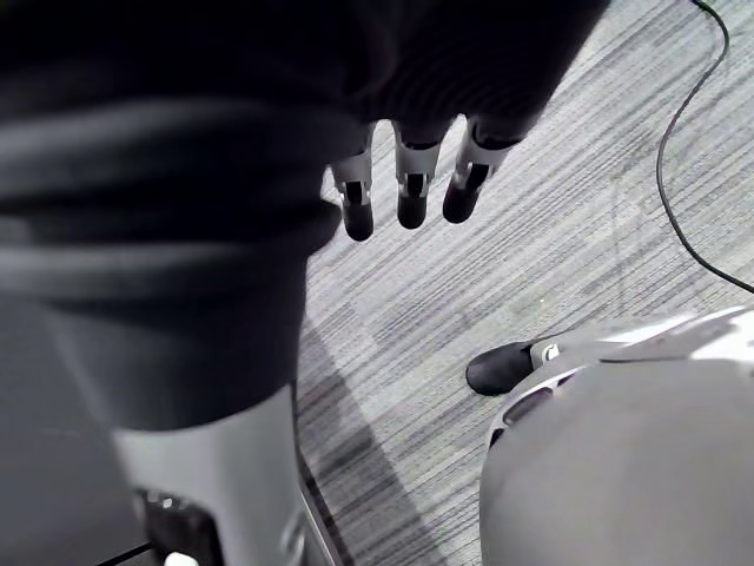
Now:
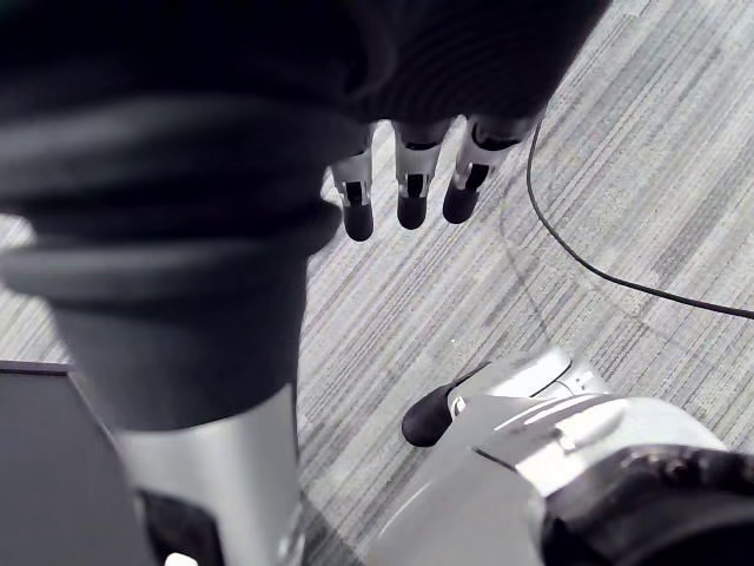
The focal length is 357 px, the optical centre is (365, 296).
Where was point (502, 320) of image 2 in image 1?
[604, 291]
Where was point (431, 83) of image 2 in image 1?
on the gripper
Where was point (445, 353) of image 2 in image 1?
[530, 311]
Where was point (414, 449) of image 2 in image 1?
[471, 395]
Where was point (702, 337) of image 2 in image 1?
out of view
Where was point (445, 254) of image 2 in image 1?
[559, 208]
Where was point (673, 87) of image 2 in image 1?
out of view
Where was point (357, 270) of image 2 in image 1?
hidden
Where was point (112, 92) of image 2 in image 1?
on the gripper
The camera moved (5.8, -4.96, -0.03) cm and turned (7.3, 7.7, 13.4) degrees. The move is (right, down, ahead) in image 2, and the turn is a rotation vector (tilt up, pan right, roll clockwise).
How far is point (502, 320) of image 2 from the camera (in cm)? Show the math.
In image 1: (604, 291)
Lens distortion: small
Corrected for the turn = (604, 291) rotated by (-7.3, -7.7, -13.4) degrees = (538, 289)
Disparity in x = 538 - 502 = 36 px
Pixels from centre = 538 - 365 = 173 px
Depth = (focal length × move right - pixels from centre × move ahead) / disparity = (357 × 5.8 - 173 × (-0.03)) / 36 = (2070.6 - (-5.19)) / 36 = 2075.79 / 36 = 57.7 cm
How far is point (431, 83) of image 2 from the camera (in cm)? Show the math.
In image 1: it moves with the camera, so can't triangulate
Depth by eye ≈ 6.1 cm
